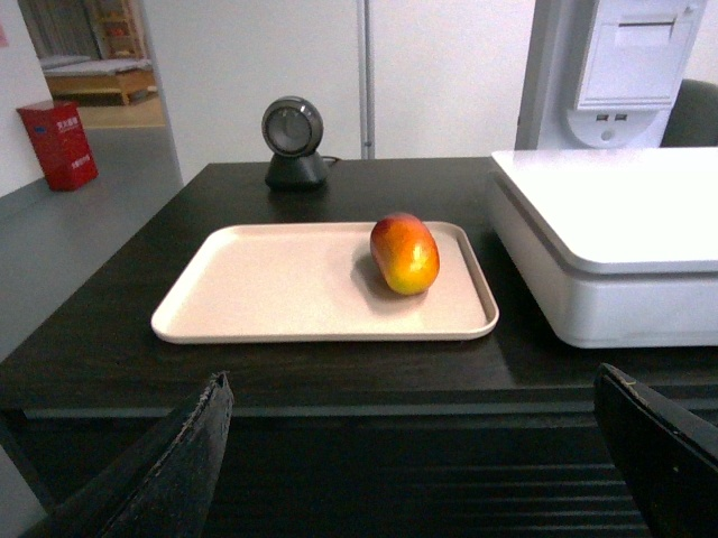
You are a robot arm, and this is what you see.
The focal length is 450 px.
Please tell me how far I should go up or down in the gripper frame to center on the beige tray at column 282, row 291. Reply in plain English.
The up/down offset of the beige tray at column 282, row 291 from the tool axis, in the end effector's frame, is 16.9 cm down.

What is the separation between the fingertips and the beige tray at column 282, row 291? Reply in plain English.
The beige tray at column 282, row 291 lies roughly 36.1 cm from the fingertips.

